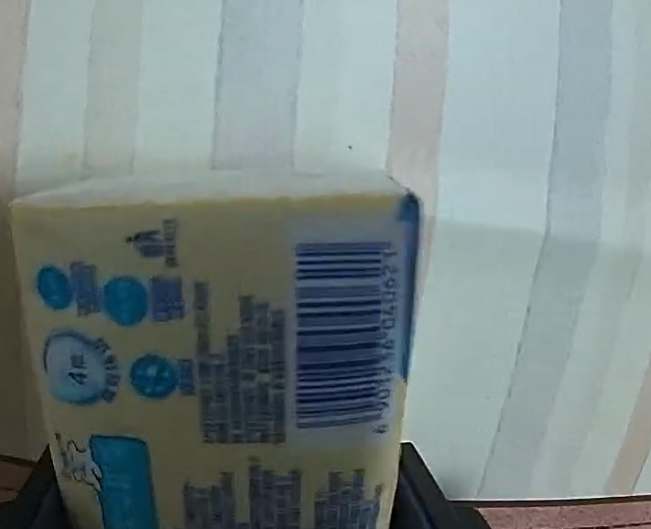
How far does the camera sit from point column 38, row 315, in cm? ~7 centimeters
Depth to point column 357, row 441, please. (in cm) ~8 centimeters
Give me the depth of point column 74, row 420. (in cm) ~8 centimeters
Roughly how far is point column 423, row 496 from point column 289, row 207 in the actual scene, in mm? ~56 millimeters
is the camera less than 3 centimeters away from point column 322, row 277 No
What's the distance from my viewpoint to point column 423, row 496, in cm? ~9 centimeters
